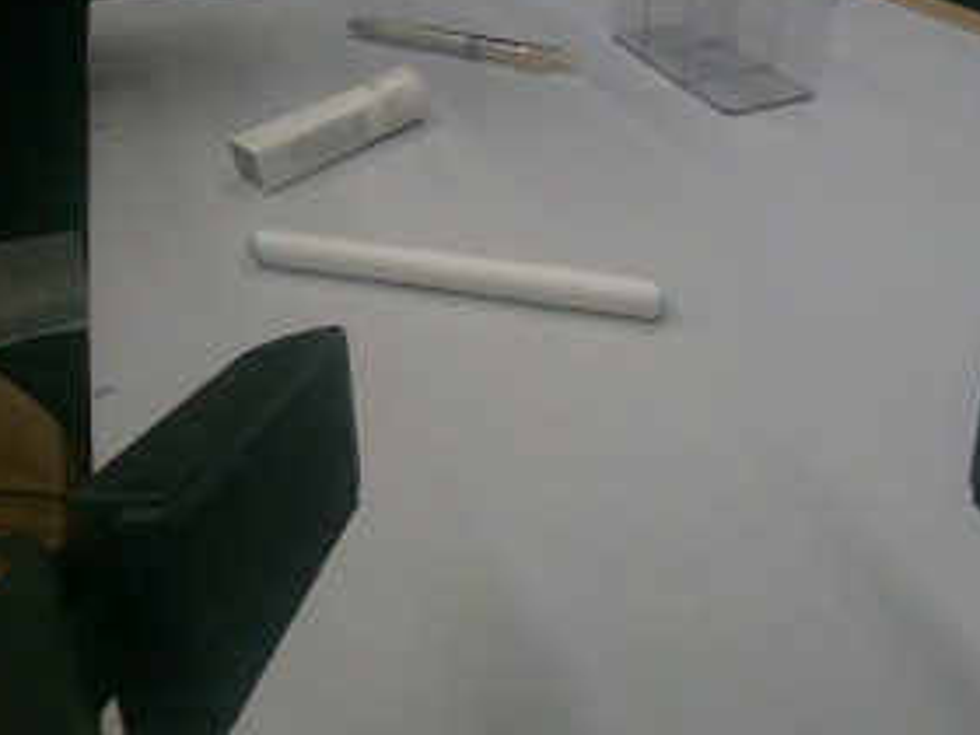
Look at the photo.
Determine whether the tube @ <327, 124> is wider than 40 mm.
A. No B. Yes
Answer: A
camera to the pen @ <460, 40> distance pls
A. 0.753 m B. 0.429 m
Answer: B
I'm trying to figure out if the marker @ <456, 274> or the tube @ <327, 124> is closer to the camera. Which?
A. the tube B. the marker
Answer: B
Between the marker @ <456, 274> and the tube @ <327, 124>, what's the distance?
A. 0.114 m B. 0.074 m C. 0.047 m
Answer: A
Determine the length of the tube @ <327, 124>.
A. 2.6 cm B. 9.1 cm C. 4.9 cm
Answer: B
